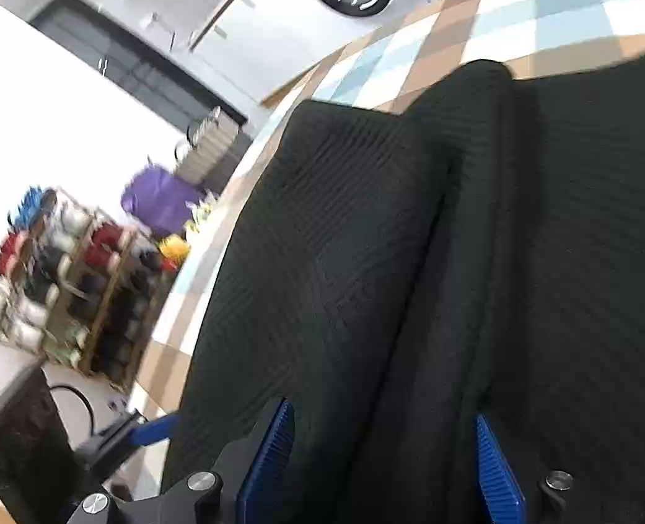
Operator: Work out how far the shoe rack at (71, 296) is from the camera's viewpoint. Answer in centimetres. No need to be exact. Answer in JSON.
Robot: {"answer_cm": 145}
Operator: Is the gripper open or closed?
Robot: It is open.
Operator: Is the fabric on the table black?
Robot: Yes, the fabric on the table is black.
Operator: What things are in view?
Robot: A folded black cloth on a checkered tablecloth, a rack of shoes, a purple bag-like item, a striped bag-like item and blue-padded gripper fingers.
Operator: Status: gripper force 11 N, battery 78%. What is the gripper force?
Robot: The gripper force is 11 N.
